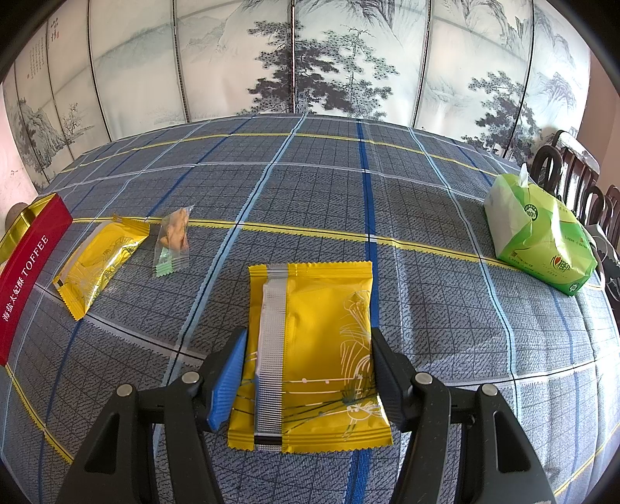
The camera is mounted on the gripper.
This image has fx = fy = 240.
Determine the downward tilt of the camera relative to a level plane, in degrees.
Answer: 47
